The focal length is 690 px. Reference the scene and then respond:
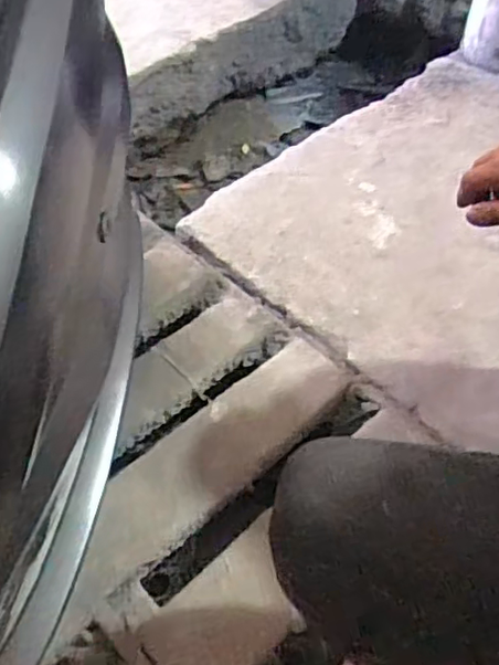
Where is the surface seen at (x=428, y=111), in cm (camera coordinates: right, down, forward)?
(33.8, -41.7, 128.3)

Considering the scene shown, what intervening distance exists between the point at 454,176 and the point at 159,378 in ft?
2.025

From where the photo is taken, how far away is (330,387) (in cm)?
93.5

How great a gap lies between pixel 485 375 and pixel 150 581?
51.2 centimetres

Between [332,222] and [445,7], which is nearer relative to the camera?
[332,222]

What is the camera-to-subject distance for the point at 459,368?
94.3 cm

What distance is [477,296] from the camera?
1.018m

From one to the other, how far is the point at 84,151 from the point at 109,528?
42.6cm

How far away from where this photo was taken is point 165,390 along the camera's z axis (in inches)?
37.42

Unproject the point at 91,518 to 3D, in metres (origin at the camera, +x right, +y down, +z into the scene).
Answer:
(-0.148, 0.174, 0.656)

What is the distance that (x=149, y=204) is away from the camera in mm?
1480

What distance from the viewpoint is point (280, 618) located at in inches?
29.57

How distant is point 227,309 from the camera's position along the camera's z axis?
102.5cm

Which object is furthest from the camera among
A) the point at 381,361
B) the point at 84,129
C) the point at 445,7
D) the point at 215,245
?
the point at 445,7

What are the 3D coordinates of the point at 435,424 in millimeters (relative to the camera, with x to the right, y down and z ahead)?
(241, 119, 893)

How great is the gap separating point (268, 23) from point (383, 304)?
0.898 metres

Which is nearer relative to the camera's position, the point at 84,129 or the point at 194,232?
the point at 84,129

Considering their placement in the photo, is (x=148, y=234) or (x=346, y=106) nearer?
(x=148, y=234)

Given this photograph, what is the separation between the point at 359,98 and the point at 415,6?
0.256 metres

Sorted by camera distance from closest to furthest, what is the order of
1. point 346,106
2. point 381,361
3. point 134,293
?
point 134,293, point 381,361, point 346,106

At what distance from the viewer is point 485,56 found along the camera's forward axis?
1.363 metres

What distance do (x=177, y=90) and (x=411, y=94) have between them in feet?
1.642

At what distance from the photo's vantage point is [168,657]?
2.394 feet
